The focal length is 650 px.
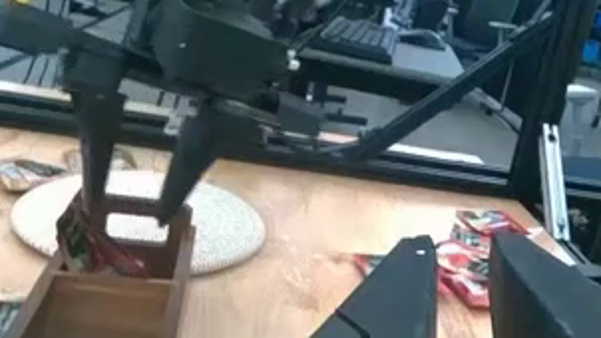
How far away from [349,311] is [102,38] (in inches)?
12.14

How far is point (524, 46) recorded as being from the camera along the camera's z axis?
75.4cm

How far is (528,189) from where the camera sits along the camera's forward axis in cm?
77.7

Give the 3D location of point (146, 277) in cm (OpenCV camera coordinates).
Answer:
(-9.4, 6.8, 42.6)

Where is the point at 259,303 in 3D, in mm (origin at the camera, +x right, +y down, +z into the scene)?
(-28, 97, 484)

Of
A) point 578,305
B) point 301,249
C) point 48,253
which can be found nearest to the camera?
point 578,305

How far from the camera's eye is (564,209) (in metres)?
0.724

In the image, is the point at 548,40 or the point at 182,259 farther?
the point at 548,40

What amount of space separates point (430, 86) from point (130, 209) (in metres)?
0.861

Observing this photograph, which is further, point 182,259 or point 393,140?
point 393,140

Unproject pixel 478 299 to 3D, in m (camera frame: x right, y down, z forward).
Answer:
(0.150, 0.109, 0.530)

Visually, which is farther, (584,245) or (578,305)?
(584,245)

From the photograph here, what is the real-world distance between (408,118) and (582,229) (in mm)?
277

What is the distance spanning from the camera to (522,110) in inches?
31.45

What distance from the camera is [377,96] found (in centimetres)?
121.0

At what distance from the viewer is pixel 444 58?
1.419 meters

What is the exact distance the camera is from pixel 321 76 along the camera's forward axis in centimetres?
119.0

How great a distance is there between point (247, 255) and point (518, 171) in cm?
40.3

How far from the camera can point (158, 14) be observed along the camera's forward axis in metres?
0.341

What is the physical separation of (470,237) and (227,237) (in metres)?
0.250

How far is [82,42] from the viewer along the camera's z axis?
34.3 cm

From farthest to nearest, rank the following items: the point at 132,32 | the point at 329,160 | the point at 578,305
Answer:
the point at 329,160
the point at 132,32
the point at 578,305

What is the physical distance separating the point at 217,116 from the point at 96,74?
0.210 feet
